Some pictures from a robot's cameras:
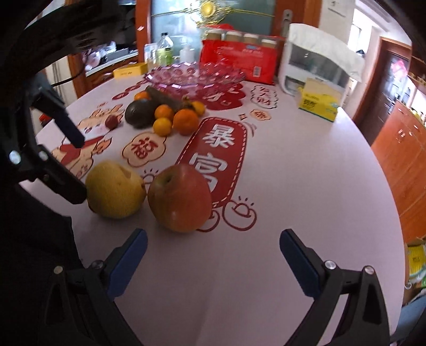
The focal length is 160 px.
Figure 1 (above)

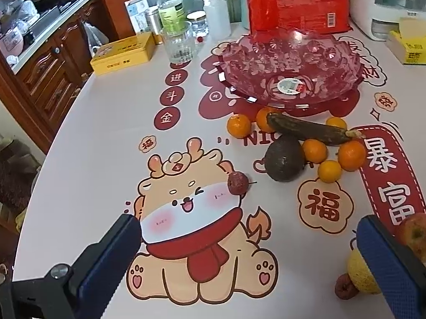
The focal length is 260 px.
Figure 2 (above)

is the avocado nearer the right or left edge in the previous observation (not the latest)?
left
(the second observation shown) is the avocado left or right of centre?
right
